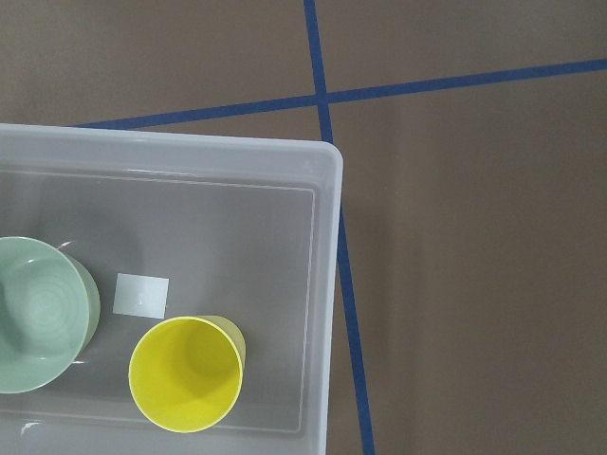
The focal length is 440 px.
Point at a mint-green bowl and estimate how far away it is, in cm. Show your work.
Location: (49, 296)
Edges: (49, 245), (49, 381)
Apparent size = 381 − 245 = 136 px
Real size ≈ 11.4 cm
Distance = focal length × real size / apparent size = 440 × 11.4 / 136 = 36.9 cm
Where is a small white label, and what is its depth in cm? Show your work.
Location: (139, 296)
Edges: (115, 293), (165, 298)
Apparent size = √((165 − 115)² + (298 − 293)²) = 50 px
Real size ≈ 4.4 cm
Distance = focal length × real size / apparent size = 440 × 4.4 / 50 = 38.7 cm
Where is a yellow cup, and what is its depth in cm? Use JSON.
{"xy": [186, 367], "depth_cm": 36.8}
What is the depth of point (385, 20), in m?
0.40
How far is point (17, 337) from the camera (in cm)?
38.2
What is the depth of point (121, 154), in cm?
33.9
